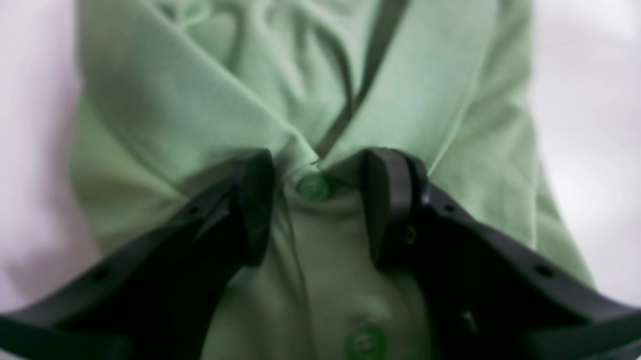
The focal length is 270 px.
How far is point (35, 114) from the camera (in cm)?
13.5
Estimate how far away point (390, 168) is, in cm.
8.6
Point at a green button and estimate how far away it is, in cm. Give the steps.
Pixel: (314, 184)
Edges: (298, 188), (329, 188)
Size in pixels = 329 - 298 = 31 px
Real size ≈ 1.3 cm
Depth = focal length × real size / size in pixels = 270 × 1.3 / 31 = 11.3 cm
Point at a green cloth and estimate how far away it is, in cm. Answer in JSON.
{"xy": [312, 79], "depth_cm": 11.6}
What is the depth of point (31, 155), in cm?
13.2
